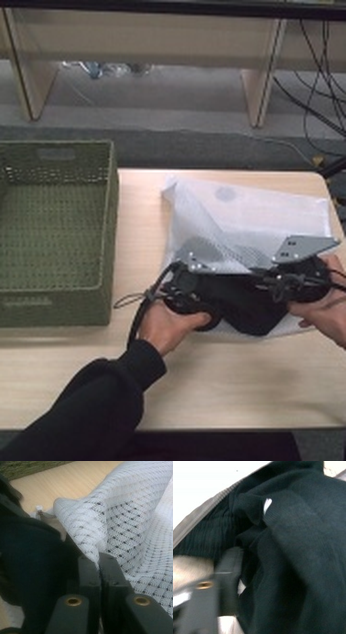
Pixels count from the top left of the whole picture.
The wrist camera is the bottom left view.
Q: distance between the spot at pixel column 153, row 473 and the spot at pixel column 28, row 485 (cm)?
20.4 centimeters
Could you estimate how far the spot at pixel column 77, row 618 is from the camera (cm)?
6.0 centimeters
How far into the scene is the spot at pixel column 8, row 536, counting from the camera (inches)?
4.9 inches
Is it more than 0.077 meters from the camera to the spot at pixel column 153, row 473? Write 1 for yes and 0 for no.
1
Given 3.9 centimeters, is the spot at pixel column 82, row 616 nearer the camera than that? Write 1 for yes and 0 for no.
0
